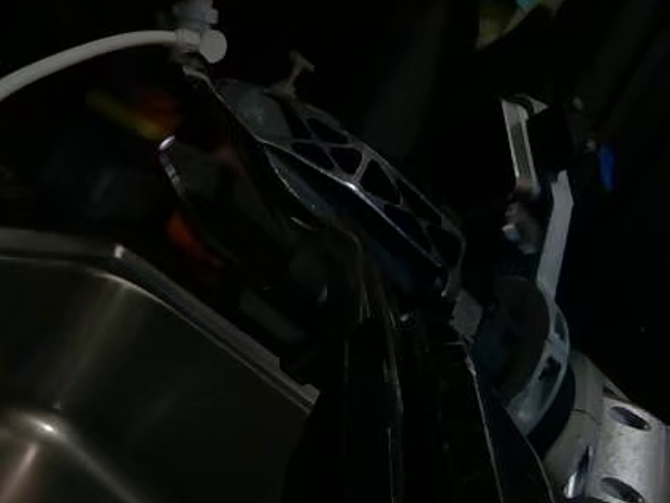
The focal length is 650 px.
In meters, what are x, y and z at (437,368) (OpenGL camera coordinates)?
(0.014, -0.015, -0.086)

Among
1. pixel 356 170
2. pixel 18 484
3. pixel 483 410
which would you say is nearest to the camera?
pixel 483 410

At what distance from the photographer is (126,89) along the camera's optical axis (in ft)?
2.184

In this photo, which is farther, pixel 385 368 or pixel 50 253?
pixel 50 253

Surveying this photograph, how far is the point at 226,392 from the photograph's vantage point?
653mm

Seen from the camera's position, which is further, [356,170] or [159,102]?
[159,102]

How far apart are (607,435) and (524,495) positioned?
124 millimetres

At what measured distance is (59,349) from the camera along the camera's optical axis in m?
0.635

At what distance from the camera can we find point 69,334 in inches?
25.03

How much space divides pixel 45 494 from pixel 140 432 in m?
0.098

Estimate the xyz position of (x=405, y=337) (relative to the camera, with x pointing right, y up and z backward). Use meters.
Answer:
(0.010, -0.012, -0.095)

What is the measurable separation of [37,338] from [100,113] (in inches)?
9.09

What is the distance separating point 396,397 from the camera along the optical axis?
0.081 metres

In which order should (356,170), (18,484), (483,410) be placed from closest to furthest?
(483,410), (356,170), (18,484)

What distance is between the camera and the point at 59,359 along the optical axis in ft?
2.092

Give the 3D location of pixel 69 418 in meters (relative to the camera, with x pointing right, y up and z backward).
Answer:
(-0.265, -0.165, -0.659)

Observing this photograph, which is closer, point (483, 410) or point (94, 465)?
point (483, 410)

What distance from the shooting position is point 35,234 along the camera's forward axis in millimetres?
607

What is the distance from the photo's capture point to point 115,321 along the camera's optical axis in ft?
2.151

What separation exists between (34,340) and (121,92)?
0.261 m

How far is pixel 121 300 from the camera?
0.660 meters

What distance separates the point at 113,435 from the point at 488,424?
0.657 meters

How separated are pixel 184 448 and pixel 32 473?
0.139 meters
